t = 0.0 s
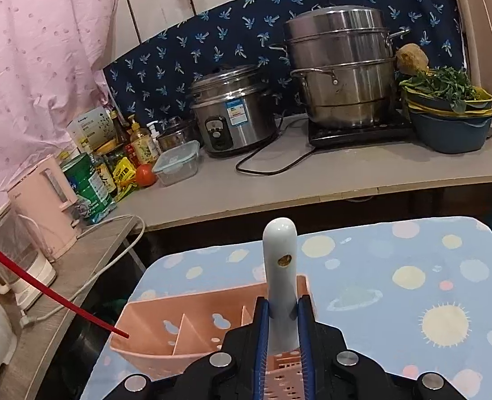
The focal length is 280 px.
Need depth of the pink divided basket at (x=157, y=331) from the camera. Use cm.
~26.3 cm.
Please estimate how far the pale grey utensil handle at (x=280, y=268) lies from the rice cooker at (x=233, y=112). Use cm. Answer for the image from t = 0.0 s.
~73.9 cm.
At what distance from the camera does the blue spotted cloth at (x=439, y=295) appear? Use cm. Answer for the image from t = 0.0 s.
~27.8 cm.
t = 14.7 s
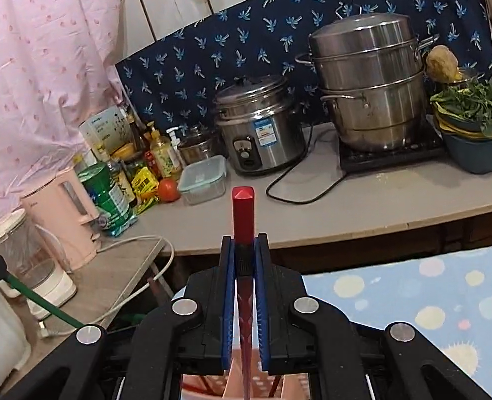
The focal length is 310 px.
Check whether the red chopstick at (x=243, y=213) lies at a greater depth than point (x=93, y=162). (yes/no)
No.
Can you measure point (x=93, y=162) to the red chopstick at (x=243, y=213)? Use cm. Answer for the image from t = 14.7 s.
~114.4 cm.
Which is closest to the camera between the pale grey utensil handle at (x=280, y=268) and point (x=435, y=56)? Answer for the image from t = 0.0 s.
The pale grey utensil handle at (x=280, y=268).
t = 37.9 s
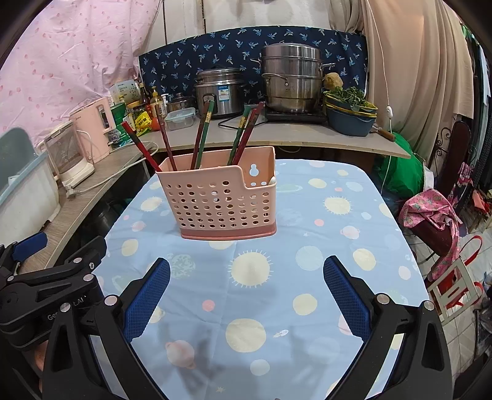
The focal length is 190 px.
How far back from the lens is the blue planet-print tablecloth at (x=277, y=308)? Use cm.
~24.0 cm.
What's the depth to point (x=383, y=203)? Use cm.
~38.8 cm.
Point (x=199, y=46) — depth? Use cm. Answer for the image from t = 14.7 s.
~102.7 cm.
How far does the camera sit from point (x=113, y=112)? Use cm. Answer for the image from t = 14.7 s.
~117.5 cm.
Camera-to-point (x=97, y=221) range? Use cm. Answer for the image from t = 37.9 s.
~51.8 cm.
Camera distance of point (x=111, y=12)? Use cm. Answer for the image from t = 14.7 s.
~101.5 cm.
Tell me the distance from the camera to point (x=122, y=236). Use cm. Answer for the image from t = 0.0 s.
~60.7 cm.
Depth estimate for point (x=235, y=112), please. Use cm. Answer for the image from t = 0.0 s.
~78.4 cm.
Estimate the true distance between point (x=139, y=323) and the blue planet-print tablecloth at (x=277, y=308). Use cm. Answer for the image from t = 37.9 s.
~22.0 cm.
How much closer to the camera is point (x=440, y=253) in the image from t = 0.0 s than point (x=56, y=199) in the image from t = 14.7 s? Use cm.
34.9 cm.
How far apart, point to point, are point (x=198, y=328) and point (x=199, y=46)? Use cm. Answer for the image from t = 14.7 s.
~113.4 cm.
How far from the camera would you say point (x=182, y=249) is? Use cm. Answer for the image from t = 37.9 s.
~33.4 cm.
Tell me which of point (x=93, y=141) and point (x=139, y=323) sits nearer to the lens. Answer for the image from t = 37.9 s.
Point (x=139, y=323).
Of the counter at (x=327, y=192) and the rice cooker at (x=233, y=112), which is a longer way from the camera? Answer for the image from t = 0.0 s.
The rice cooker.
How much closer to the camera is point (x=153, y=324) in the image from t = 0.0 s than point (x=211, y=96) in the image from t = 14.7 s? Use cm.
88.8 cm.
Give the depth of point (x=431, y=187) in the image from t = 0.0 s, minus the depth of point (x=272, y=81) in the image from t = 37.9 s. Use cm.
-22.2 cm.
